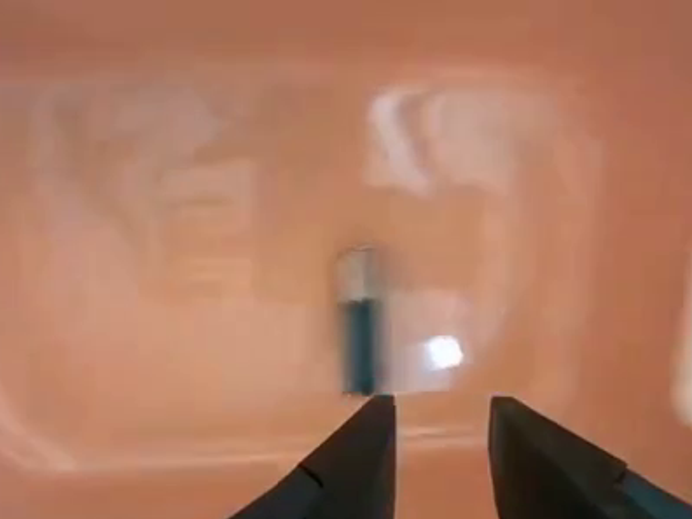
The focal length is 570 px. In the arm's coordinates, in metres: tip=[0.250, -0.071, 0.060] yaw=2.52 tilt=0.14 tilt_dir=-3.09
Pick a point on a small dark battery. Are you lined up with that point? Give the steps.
Small dark battery: pixel (360, 282)
Going straight down, the gripper lands at: (403, 318)
Gap right in the picture: about -0.012 m
Gap up in the picture: about 0.012 m
Picture right, in the arm's axes = (cos(yaw), sin(yaw)) = (cos(2.52), sin(2.52)) = (-0.813, 0.582)
Picture up, in the arm's axes = (-sin(yaw), cos(yaw)) = (-0.582, -0.813)
Move = gap right * picture right + gap up * picture up = -0.012 * (-0.813, 0.582) + 0.012 * (-0.582, -0.813) = (0.003, -0.017) m
Target = tip + move = (0.250, -0.071) + (0.003, -0.017) = (0.253, -0.088) m
Length of the move = sqrt(0.003^2 + (-0.017)^2) = 0.017 m
Lined up (within 0.02 m)? 0.017 < 0.02, so yes
